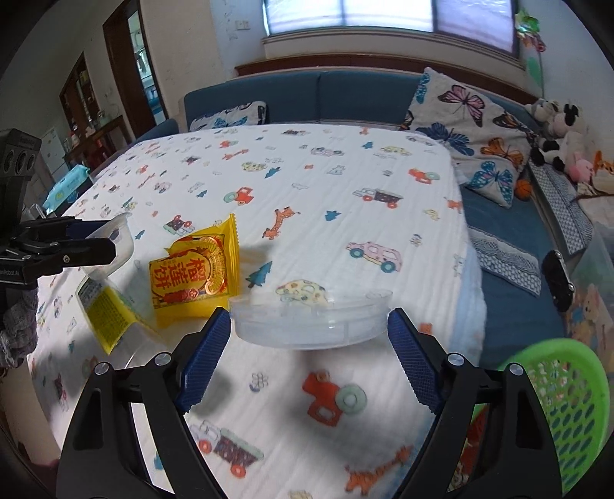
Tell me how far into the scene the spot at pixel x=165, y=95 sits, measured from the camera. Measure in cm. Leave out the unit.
143.7
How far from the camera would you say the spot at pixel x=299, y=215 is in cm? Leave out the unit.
25.5
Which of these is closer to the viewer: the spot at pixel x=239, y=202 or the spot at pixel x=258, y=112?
spot at pixel x=239, y=202
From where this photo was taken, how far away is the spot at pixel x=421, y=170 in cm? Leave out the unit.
29.5
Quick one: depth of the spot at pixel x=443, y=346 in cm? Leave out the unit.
14.1
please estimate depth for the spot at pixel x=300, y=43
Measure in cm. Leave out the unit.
133.7
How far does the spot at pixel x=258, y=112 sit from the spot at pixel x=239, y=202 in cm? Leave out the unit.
111.1
